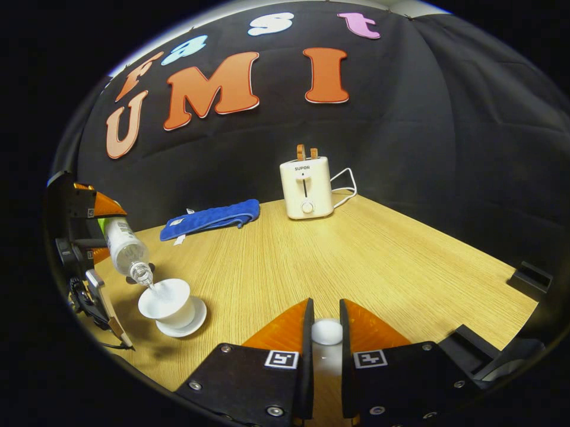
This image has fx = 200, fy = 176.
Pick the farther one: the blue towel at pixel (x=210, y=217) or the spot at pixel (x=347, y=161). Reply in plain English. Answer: The spot at pixel (x=347, y=161) is farther.
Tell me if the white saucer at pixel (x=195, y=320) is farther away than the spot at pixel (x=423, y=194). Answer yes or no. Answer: no
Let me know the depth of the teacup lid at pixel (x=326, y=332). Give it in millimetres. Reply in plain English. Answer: I'd estimate 93 millimetres.
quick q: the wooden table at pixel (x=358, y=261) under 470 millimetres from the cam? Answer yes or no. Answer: yes
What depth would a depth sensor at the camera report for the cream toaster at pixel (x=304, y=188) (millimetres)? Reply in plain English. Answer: That's 542 millimetres.
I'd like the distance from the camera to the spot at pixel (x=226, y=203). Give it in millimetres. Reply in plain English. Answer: 849 millimetres from the camera.
